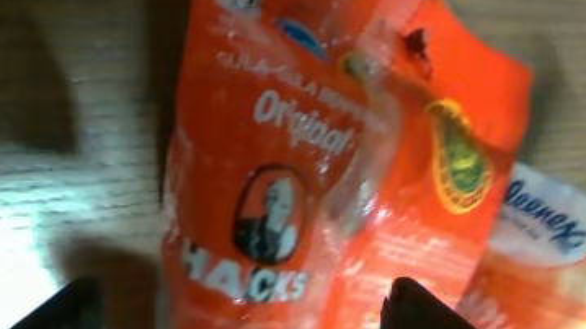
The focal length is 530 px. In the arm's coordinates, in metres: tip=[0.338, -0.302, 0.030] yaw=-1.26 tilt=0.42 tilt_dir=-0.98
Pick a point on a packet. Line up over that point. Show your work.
Packet: at (302, 152)
Going straight down, the gripper lands at: (233, 306)
Error right in the picture ≈ 0.014 m
Error up in the picture ≈ 0.027 m
Picture right, in the arm's axes = (cos(yaw), sin(yaw)) = (cos(-1.26), sin(-1.26)) = (0.306, -0.952)
Picture up, in the arm's axes = (-sin(yaw), cos(yaw)) = (0.952, 0.306)
Move = error right * picture right + error up * picture up = 0.014 * (0.306, -0.952) + 0.027 * (0.952, 0.306) = (0.030, -0.005) m
Goal = tip + move = (0.338, -0.302) + (0.030, -0.005) = (0.368, -0.307) m
Distance to move = sqrt(0.030^2 + (-0.005)^2) = 0.030 m
Lined up to begin with (within 0.02 m)? 0.030 >= 0.02, so no
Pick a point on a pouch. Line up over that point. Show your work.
Pouch: at (585, 258)
Going straight down, the gripper lands at: (233, 306)
Error right in the picture ≈ 0.087 m
Error up in the picture ≈ -0.008 m, after correcting for the viewing angle (in raw pixels, the point is above the landing spot)
Picture right, in the arm's axes = (cos(yaw), sin(yaw)) = (cos(-1.26), sin(-1.26)) = (0.306, -0.952)
Picture up, in the arm's axes = (-sin(yaw), cos(yaw)) = (0.952, 0.306)
Move = error right * picture right + error up * picture up = 0.087 * (0.306, -0.952) + (-0.008) * (0.952, 0.306) = (0.019, -0.085) m
Goal = tip + move = (0.338, -0.302) + (0.019, -0.085) = (0.357, -0.387) m
Distance to move = sqrt(0.019^2 + (-0.085)^2) = 0.087 m
Lined up to begin with (within 0.02 m)? 0.087 >= 0.02, so no
